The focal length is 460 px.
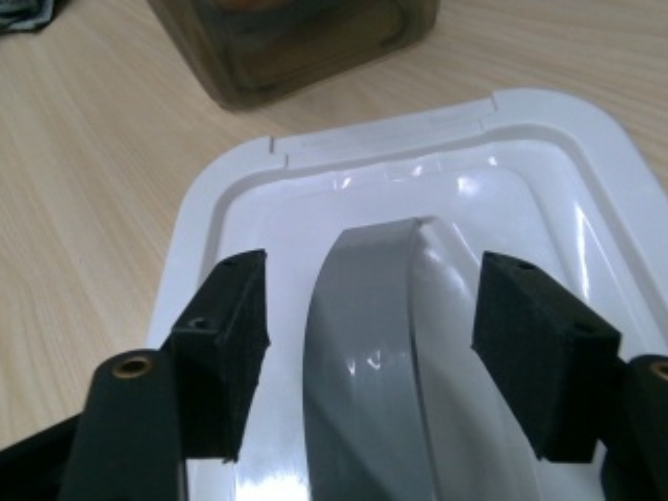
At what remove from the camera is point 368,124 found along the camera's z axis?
0.200 meters

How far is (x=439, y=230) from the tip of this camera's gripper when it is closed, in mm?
61

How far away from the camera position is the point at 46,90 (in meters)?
0.289

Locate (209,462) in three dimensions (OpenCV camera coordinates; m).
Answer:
(-0.036, 0.062, 0.131)

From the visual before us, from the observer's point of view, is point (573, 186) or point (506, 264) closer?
point (506, 264)

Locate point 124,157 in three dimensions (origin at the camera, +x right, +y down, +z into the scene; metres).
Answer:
(-0.107, -0.047, 0.229)

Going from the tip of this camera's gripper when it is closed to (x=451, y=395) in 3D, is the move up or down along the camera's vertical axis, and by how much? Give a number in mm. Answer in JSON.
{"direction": "down", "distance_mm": 35}

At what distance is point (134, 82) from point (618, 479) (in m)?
0.294

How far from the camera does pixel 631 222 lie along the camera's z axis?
5.75 inches

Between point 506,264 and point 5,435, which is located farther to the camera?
point 5,435

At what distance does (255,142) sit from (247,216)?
3.4cm

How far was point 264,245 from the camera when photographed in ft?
0.576

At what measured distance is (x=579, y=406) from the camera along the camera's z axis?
69 mm

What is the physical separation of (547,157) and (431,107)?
56mm

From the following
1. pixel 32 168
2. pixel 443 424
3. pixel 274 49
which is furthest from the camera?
pixel 32 168

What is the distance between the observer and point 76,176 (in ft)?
0.751

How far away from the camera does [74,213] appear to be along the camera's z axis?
0.213 meters

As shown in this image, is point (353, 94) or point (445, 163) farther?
point (353, 94)

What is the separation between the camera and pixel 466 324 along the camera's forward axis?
0.141 meters

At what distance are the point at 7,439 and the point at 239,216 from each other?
11.2 centimetres

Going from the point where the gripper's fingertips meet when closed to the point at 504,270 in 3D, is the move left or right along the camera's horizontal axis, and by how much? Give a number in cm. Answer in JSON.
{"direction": "right", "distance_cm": 2.5}

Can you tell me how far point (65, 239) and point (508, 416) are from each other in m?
0.194

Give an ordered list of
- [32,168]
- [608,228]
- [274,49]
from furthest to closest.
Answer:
1. [32,168]
2. [274,49]
3. [608,228]

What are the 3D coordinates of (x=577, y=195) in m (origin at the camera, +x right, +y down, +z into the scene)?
(0.085, -0.019, 0.159)

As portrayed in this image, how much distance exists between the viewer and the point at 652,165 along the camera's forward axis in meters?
0.160

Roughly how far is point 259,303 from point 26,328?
137mm

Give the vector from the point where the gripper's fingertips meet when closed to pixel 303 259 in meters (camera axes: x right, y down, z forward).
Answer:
(-0.019, -0.003, 0.056)
